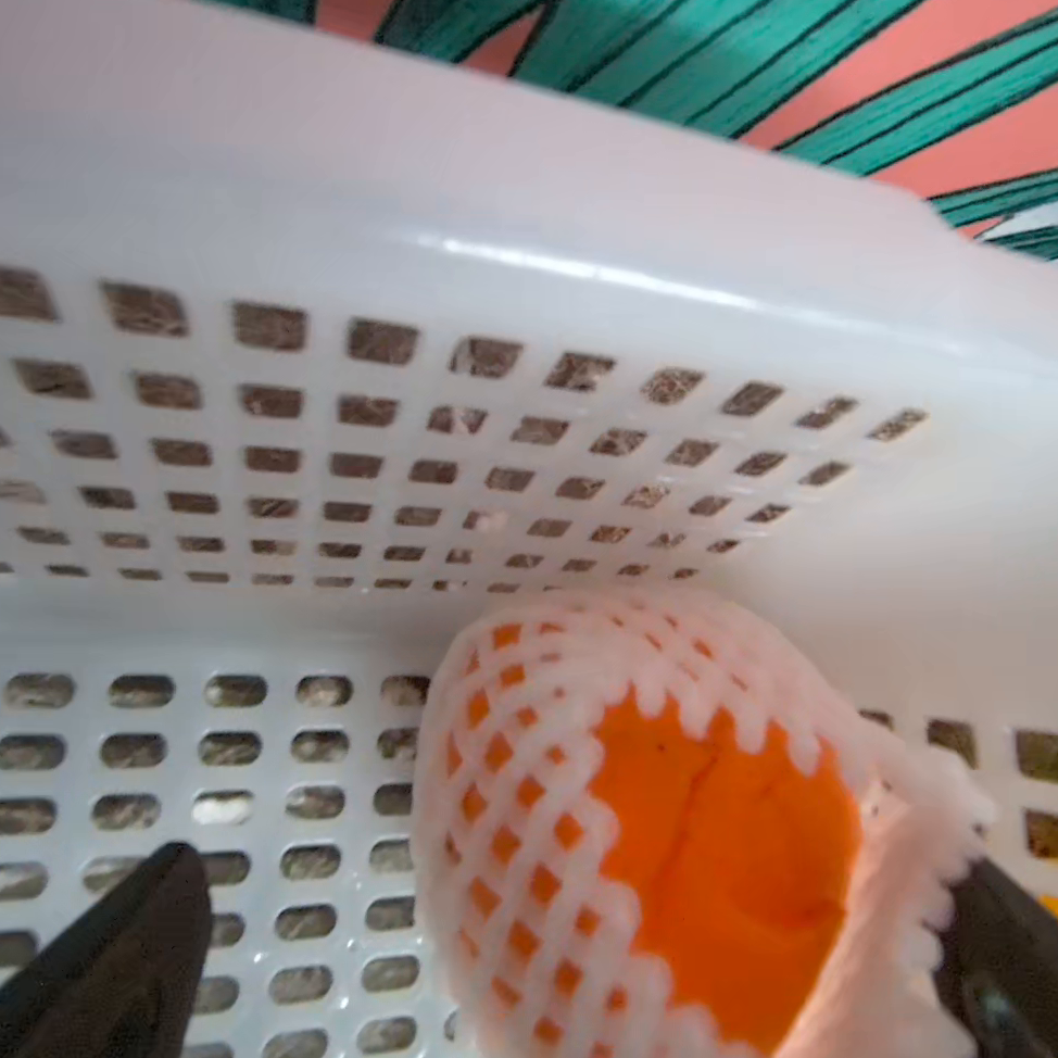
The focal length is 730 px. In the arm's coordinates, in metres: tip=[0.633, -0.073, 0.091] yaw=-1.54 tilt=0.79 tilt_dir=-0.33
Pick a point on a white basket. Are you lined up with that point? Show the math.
White basket: pixel (660, 282)
Spot straight below the gripper: (557, 876)
Offset right in the picture ~ -0.005 m, ignoring height (the point only appears right of the landing spot because of the viewpoint)
Offset up in the picture ~ 0.057 m
Picture right, in the arm's axes = (cos(yaw), sin(yaw)) = (cos(-1.54), sin(-1.54)) = (0.031, -1.000)
Picture up, in the arm's axes = (-sin(yaw), cos(yaw)) = (1.000, 0.031)
Move = offset right * picture right + offset up * picture up = -0.005 * (0.031, -1.000) + 0.057 * (1.000, 0.031) = (0.057, 0.007) m
Goal = tip + move = (0.633, -0.073) + (0.057, 0.007) = (0.690, -0.066) m
Length of the move = sqrt(0.057**2 + 0.007**2) = 0.057 m
Lined up (within 0.02 m)? 0.057 >= 0.02, so no
